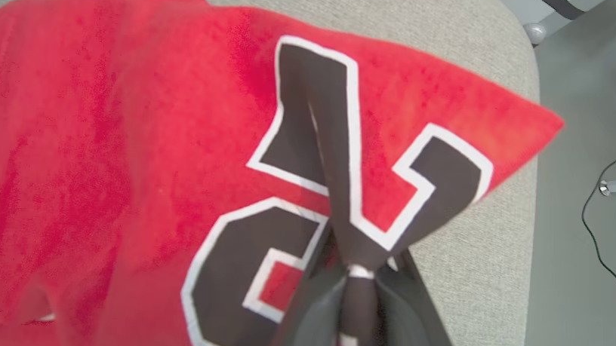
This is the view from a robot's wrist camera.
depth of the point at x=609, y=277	1157 mm.
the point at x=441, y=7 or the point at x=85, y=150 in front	The point at x=85, y=150.
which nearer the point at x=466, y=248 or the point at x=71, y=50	The point at x=71, y=50.
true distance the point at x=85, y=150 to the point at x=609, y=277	1552 mm.
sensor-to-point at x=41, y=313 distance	144 mm.
